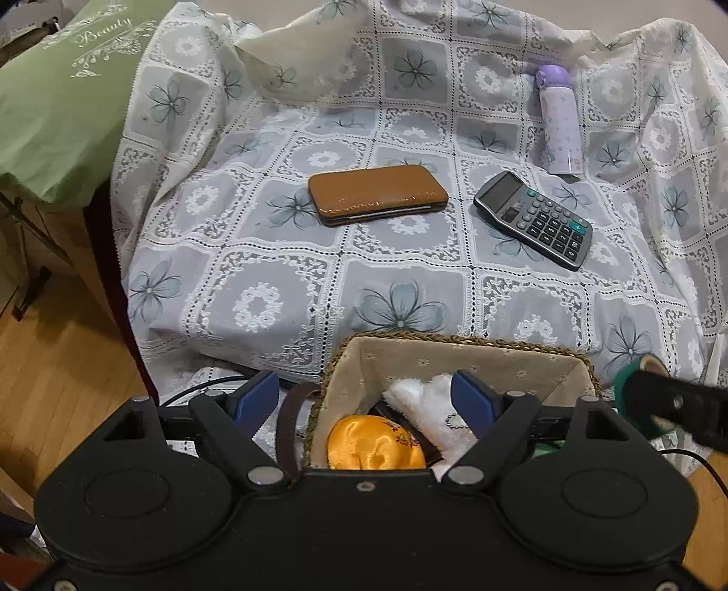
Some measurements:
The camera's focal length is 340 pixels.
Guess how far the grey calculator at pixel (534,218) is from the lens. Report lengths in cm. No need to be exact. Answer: 35
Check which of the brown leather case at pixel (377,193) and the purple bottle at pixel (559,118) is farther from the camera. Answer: purple bottle
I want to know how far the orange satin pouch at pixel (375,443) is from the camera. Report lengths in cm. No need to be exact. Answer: 20
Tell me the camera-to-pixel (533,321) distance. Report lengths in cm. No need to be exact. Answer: 27
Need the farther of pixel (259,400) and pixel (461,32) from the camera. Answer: pixel (461,32)
